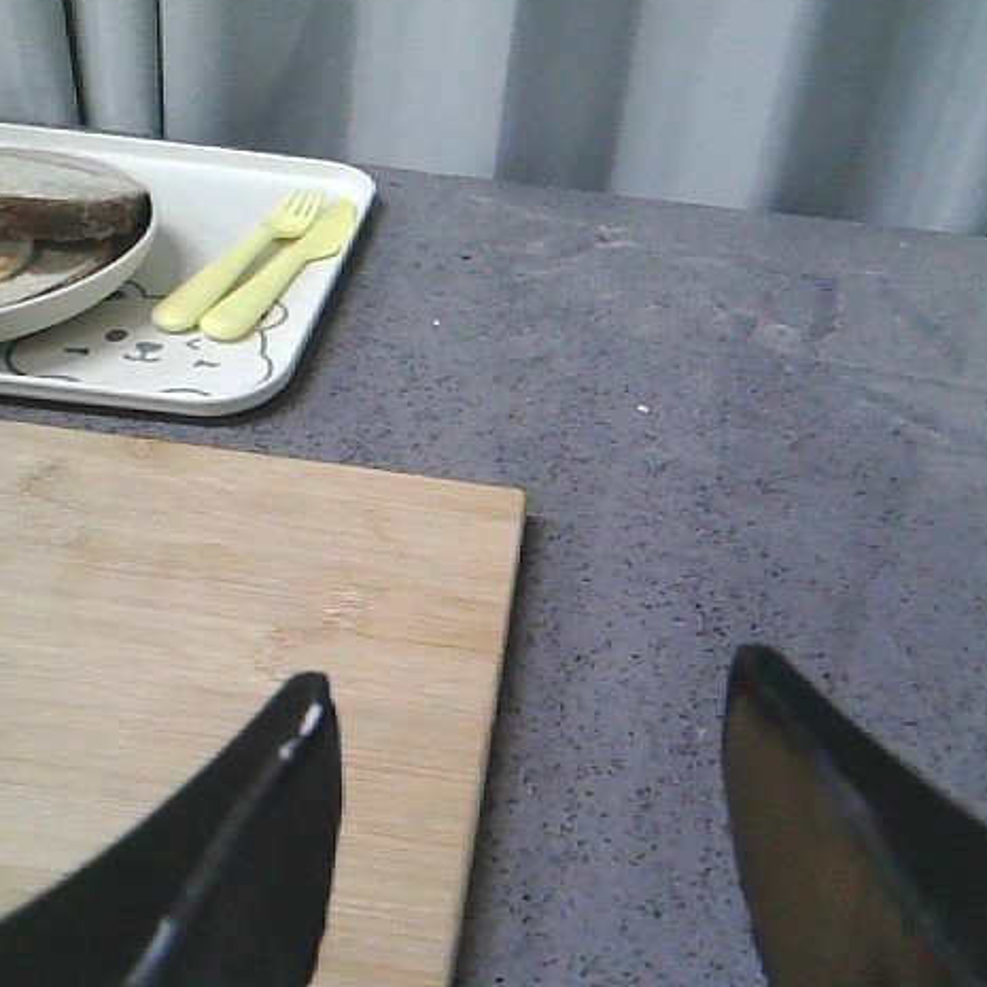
Tell me how far the end effector's fingertips are from the top bread slice. Give it in cm. Answer: 44
Does the end effector need a leftward or rightward shift to align with the tray at (105,359)? Answer: left
Forward distance along the gripper's axis, fingertips to the tray at (105,359)? Give it in cm. Answer: 35
Where is the cutting board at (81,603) left-right relative to the gripper fingers, and how far? Give it in cm. Use signs: + is right. Answer: -14
What is the distance between the camera and the cutting board? Give it in cm. Answer: 33
